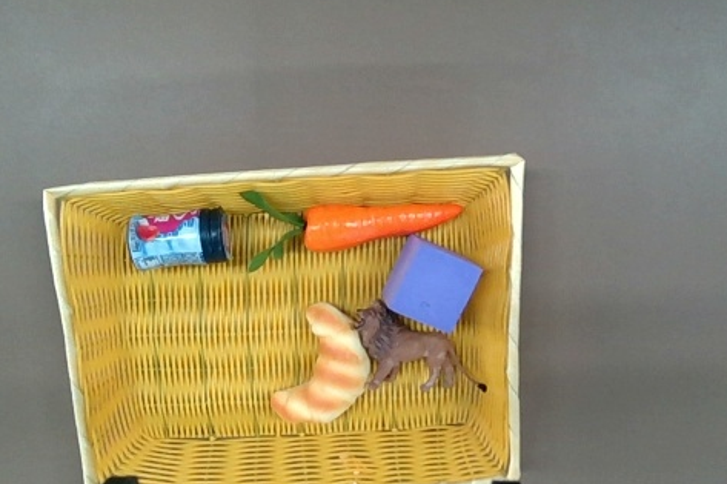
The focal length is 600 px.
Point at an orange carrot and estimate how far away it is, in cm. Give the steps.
Pixel: (365, 225)
Endpoints: (304, 228), (435, 226)
Span in pixels = sqrt((435 - 304)^2 + (228 - 226)^2) = 131 px
Physical span: about 11.6 cm
Distance = focal length * physical span / span in pixels = 600 * 11.6 / 131 = 53.1 cm
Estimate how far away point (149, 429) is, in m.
0.575
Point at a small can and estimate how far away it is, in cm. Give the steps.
Pixel: (175, 238)
Endpoints: (128, 243), (226, 235)
Span in pixels = sqrt((226 - 128)^2 + (243 - 235)^2) = 98 px
Physical span: about 8.2 cm
Distance = focal length * physical span / span in pixels = 600 * 8.2 / 98 = 50.2 cm
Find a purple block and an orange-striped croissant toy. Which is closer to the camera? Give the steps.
Purple block: at (432, 286), depth: about 49.5 cm
Orange-striped croissant toy: at (323, 364), depth: about 54.5 cm
Depths: 49.5 < 54.5
Closer: purple block
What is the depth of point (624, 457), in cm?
59.0
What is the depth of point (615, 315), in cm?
56.6
